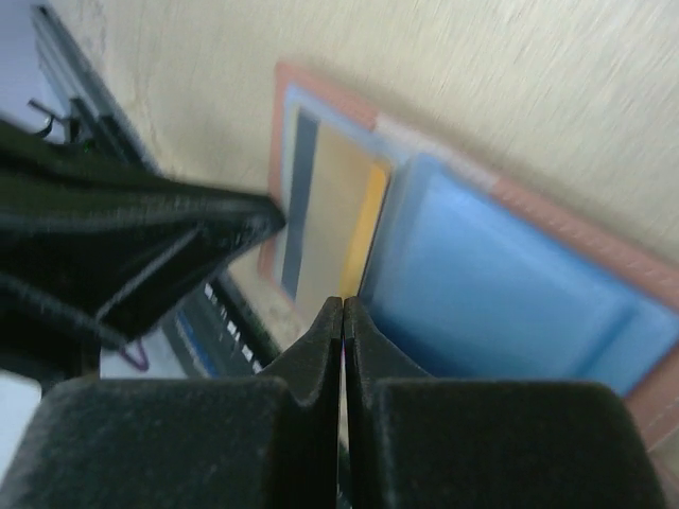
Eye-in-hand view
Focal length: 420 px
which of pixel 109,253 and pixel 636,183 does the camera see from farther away pixel 109,253
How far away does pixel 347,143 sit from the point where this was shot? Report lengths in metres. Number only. 0.144
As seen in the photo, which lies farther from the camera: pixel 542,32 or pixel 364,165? pixel 364,165
